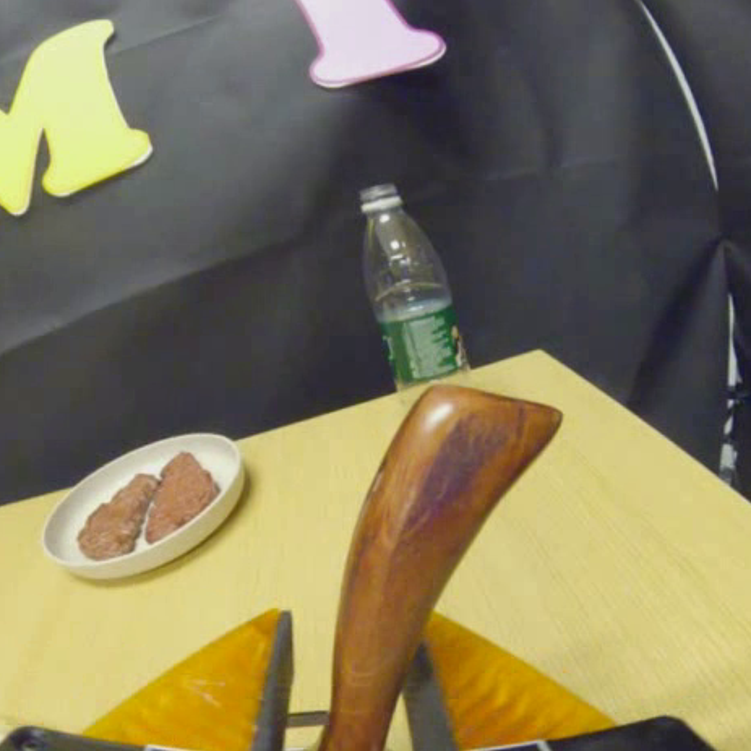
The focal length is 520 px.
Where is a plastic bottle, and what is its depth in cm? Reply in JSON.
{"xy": [404, 273], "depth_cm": 36.7}
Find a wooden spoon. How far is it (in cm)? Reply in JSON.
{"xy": [469, 438], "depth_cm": 8.0}
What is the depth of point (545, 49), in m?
0.461
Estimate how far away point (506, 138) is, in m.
0.521
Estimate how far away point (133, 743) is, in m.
0.071
